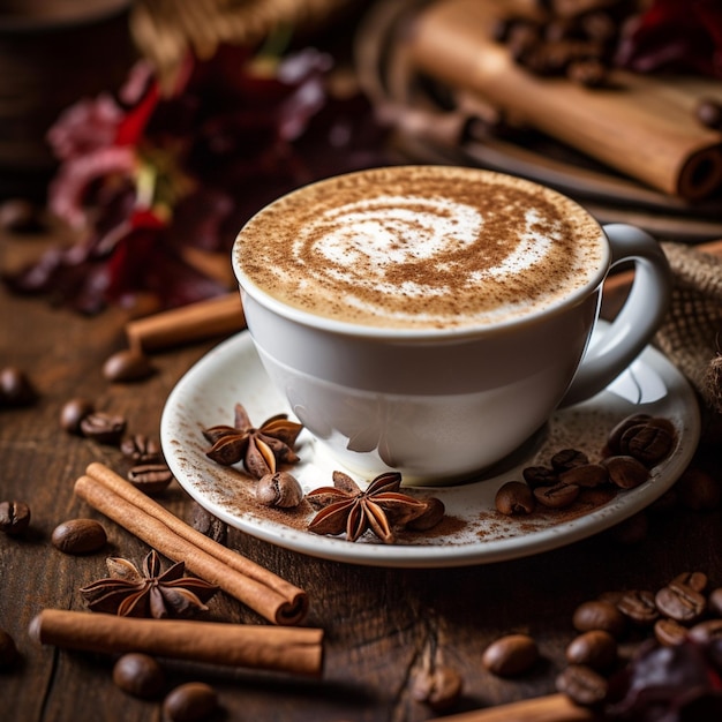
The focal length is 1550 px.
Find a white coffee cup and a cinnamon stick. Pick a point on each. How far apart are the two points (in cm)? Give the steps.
White coffee cup: pixel (437, 363), depth ≈ 39.8 cm
Cinnamon stick: pixel (186, 639), depth ≈ 39.7 cm
Offset across the image ≈ 9.5 cm
Depth offset = 39.8 − 39.7 = 0.1 cm
Distance = √(offset across the image² + depth offset²) = √(9.5² + 0.1²) = 9.5 cm
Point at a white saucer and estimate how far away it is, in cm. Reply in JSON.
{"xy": [460, 502], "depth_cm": 43.1}
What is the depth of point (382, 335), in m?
0.39
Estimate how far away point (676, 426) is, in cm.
44.8
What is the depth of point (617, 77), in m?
0.61
